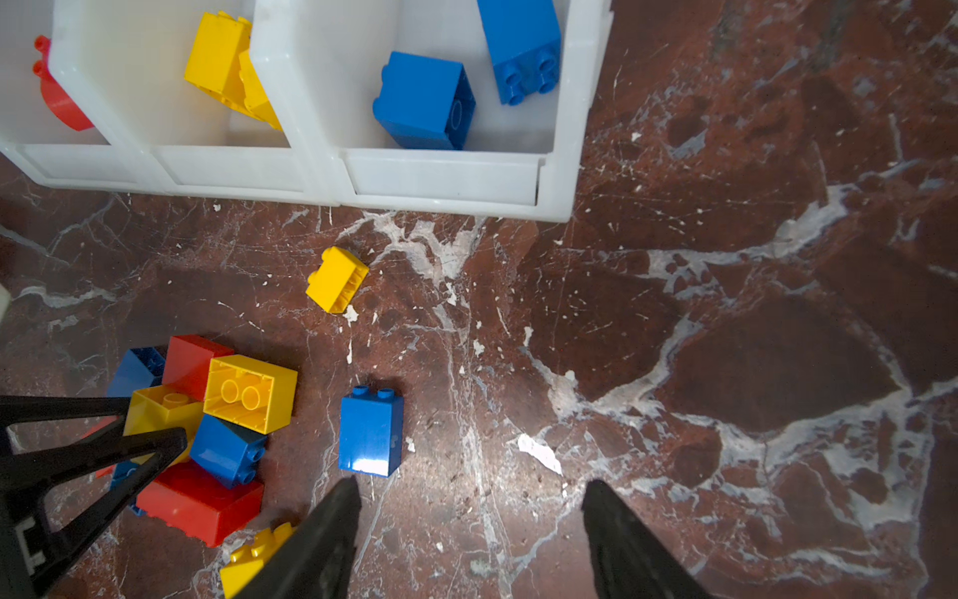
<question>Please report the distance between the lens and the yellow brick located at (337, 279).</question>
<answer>around 7.7in</answer>
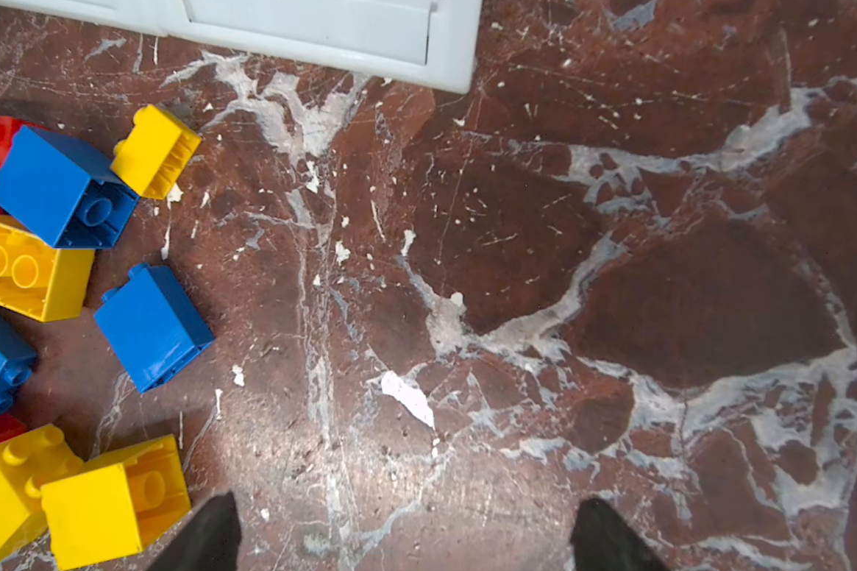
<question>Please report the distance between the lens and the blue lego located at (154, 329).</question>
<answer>around 8.1in</answer>
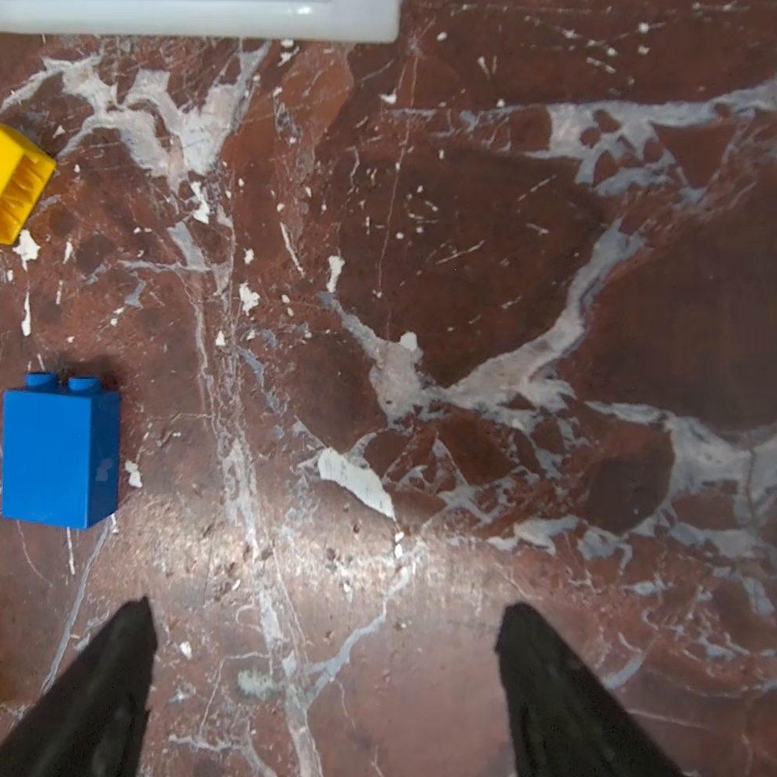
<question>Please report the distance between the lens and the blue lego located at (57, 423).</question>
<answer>around 6.5in</answer>
